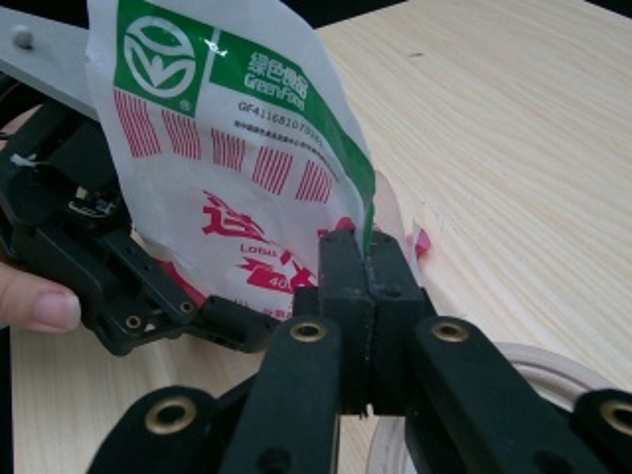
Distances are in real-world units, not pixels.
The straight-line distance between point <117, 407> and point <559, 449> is 8.7 in.
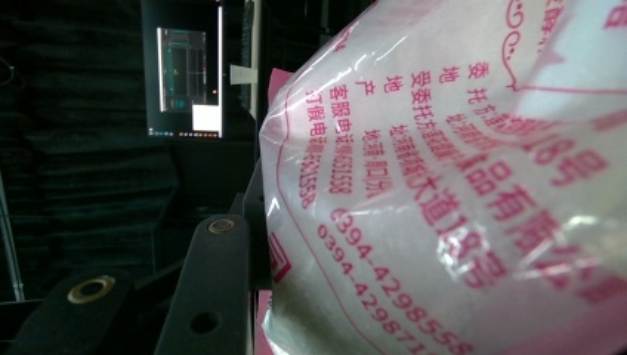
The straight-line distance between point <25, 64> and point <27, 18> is 11.4 in.
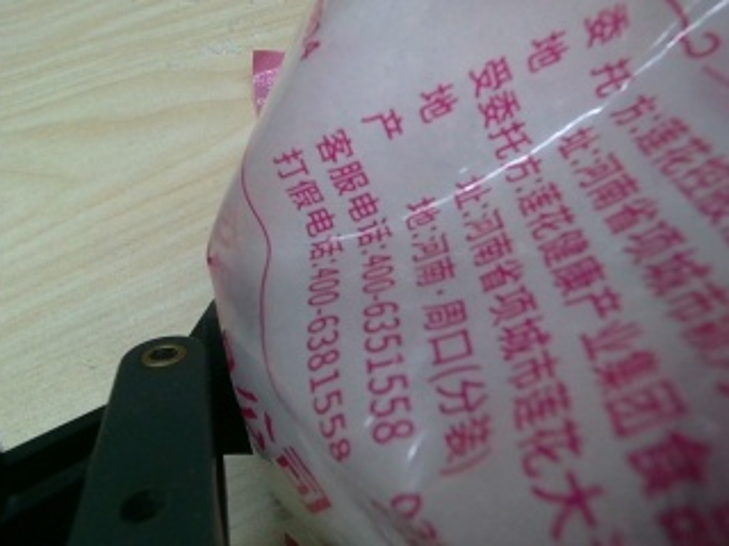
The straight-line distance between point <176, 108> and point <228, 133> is 0.8 in.
